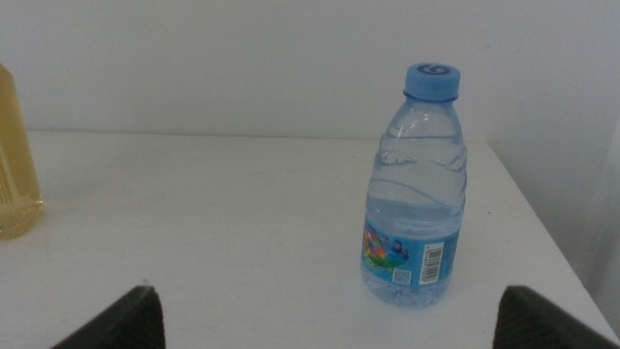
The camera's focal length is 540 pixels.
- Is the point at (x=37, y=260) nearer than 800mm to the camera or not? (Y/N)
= Y
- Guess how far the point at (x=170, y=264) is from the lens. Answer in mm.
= 413
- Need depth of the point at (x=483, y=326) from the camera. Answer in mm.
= 365
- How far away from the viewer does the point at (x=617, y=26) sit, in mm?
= 591
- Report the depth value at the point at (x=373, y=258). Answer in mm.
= 362
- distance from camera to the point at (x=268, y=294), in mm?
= 385
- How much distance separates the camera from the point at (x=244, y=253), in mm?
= 428
